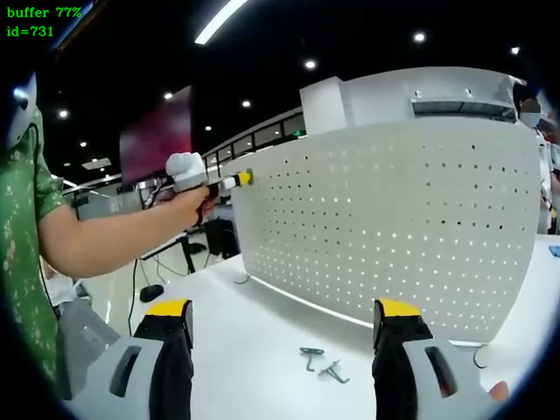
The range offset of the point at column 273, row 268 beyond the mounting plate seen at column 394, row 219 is 23.8 cm.
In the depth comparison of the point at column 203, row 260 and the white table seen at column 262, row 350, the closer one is the white table seen at column 262, row 350.
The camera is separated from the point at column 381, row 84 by 190.6 cm.
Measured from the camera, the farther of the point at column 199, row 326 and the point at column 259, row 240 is the point at column 259, row 240.
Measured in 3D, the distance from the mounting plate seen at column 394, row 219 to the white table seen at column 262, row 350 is 32.6 cm.
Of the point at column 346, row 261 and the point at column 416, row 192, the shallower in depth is the point at column 416, row 192.
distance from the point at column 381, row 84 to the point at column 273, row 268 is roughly 290.7 cm
